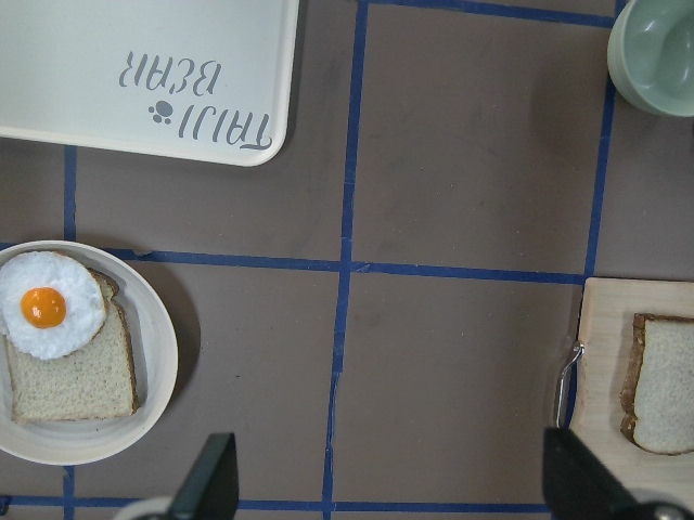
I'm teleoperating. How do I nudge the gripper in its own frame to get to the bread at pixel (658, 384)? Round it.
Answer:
Right by 29 cm, down by 9 cm and forward by 32 cm.
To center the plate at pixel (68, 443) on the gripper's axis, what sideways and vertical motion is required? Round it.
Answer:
Left by 27 cm and down by 14 cm.
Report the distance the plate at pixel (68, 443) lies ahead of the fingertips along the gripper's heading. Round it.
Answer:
Roughly 29 cm.
